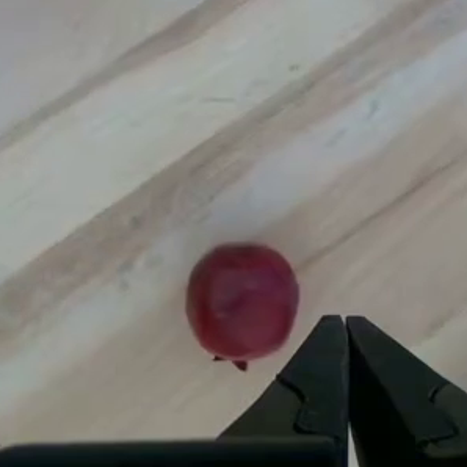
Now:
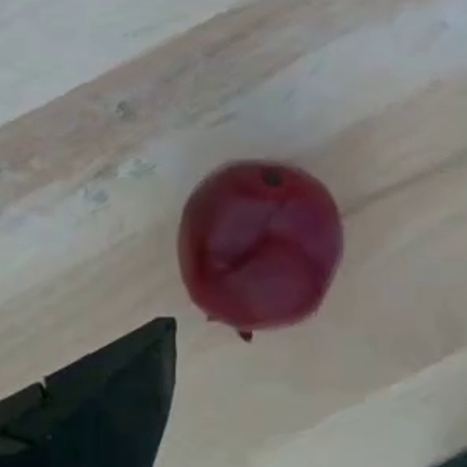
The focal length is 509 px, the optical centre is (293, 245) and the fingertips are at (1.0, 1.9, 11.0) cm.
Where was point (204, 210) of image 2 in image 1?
[202, 281]
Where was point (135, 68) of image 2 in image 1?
[140, 192]
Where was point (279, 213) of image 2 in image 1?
[252, 276]
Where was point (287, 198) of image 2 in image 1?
[255, 265]
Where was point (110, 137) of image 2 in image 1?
[128, 241]
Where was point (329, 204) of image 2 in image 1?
[285, 265]
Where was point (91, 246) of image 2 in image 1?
[122, 321]
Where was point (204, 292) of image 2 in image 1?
[209, 339]
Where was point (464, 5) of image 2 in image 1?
[355, 116]
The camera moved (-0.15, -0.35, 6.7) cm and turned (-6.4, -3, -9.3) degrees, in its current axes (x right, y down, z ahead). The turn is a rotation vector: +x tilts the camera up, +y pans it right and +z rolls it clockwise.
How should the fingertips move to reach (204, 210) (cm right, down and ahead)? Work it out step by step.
Same point in image 1: (202, 281)
Lens distortion: small
With the camera's turn undone = (202, 281) rotated by (6.4, 3, 9.3) degrees = (229, 211)
Disparity in x = 229 - 204 = 25 px
Pixels from centre = 229 - 293 = -64 px
Depth = (focal length · move right - pixels from centre · move ahead) / disparity = (509 · (-0.15) - (-64) · 6.7) / 25 = (-76.35 - (-428.8)) / 25 = 352.45 / 25 = 14.1 cm
Right of the camera = (x - centre x) · depth / focal length = (204 - 293) · 14.1 / 509 = -2.5 cm
Down from the camera = (y - centre y) · depth / focal length = (210 - 245) · 14.1 / 509 = -1.0 cm
From the fingertips = (right, down, depth) - fingertips = (-2.5, -1.0, 14.1) - (1.0, 1.9, 11.0) = (-3.5, -2.9, 3.1) cm
Between the fingers? no
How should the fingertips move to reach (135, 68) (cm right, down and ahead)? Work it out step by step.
Same point in image 1: (140, 192)
Lens distortion: small
With the camera's turn undone = (140, 192) rotated by (6.4, 3, 9.3) degrees = (181, 113)
Disparity in x = 181 - 135 = 46 px
Pixels from centre = 181 - 293 = -112 px
Depth = (focal length · move right - pixels from centre · move ahead) / disparity = (509 · (-0.15) - (-112) · 6.7) / 46 = (-76.35 - (-750.4)) / 46 = 674.05 / 46 = 14.7 cm
Right of the camera = (x - centre x) · depth / focal length = (135 - 293) · 14.7 / 509 = -4.6 cm
Down from the camera = (y - centre y) · depth / focal length = (68 - 245) · 14.7 / 509 = -5.1 cm
From the fingertips = (right, down, depth) - fingertips = (-4.6, -5.1, 14.7) - (1.0, 1.9, 11.0) = (-5.6, -7.0, 3.7) cm
Between the fingers? no
